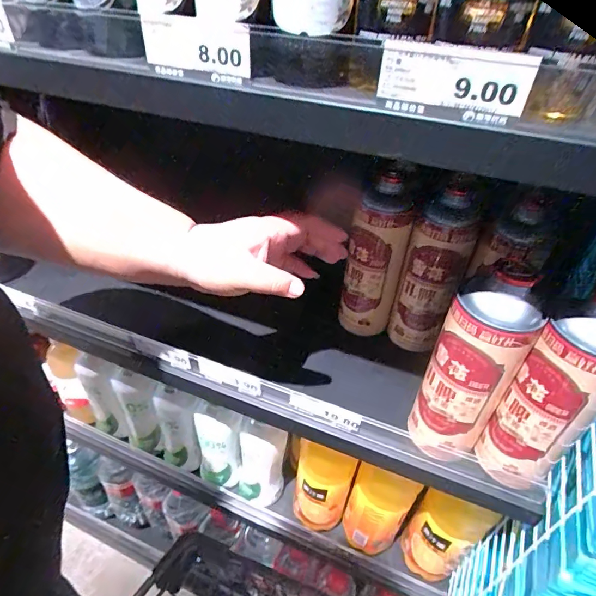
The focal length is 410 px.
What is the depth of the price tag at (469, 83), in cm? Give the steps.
Endpoints: (380, 66), (531, 87)
Physical span ≈ 9.5 cm
Apparent span = √((531 − 380)² + (87 − 66)²) = 152 px
Depth = focal length × physical span ÷ apparent span = 410 × 9.5 ÷ 152 = 25.6 cm
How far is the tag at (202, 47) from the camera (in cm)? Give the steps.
Endpoints: (142, 37), (250, 52)
Physical span ≈ 8.1 cm
Apparent span = √((250 − 142)² + (52 − 37)²) = 109 px
Depth = focal length × physical span ÷ apparent span = 410 × 8.1 ÷ 109 = 30.5 cm
